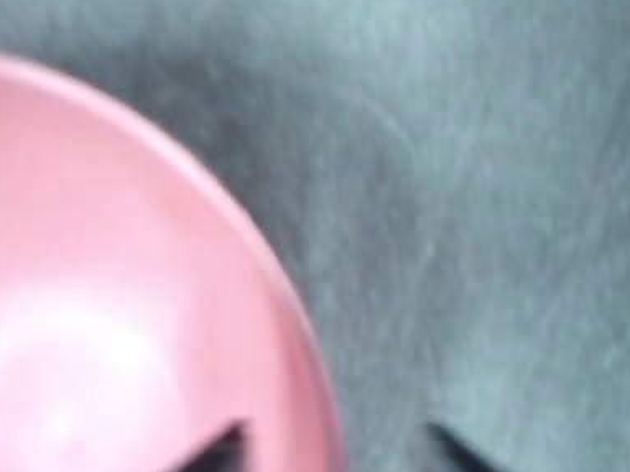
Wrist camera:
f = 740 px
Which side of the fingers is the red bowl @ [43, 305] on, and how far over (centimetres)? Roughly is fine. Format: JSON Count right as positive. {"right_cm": -7}
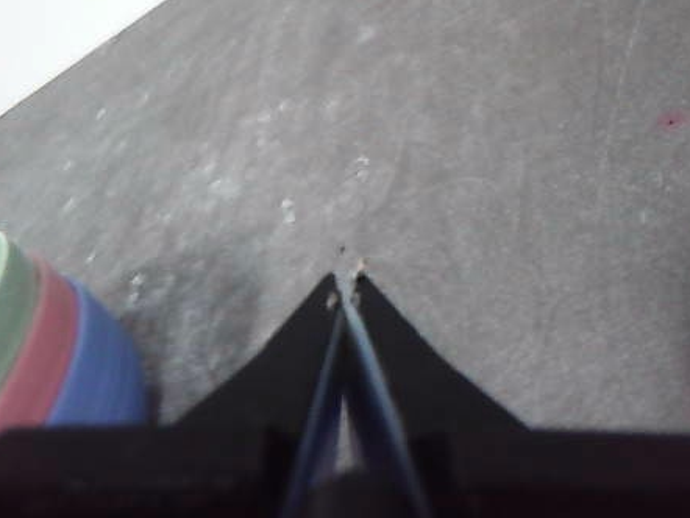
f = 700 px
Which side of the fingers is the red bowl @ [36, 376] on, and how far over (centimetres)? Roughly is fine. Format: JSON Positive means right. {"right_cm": -12}
